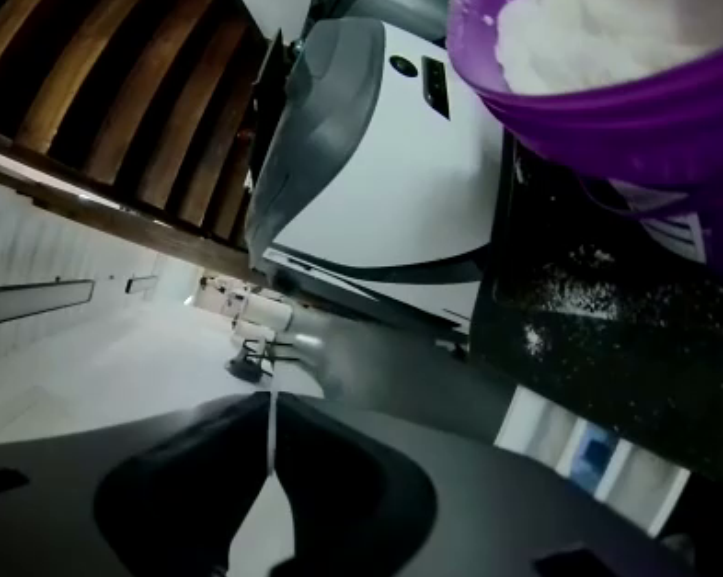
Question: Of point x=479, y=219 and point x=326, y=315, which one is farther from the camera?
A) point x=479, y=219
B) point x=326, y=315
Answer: B

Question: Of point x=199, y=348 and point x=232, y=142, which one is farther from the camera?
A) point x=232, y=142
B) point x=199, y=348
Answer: B

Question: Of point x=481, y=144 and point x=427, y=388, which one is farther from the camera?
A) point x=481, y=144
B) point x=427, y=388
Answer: B

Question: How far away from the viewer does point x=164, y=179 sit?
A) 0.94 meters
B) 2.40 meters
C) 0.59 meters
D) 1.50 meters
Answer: A

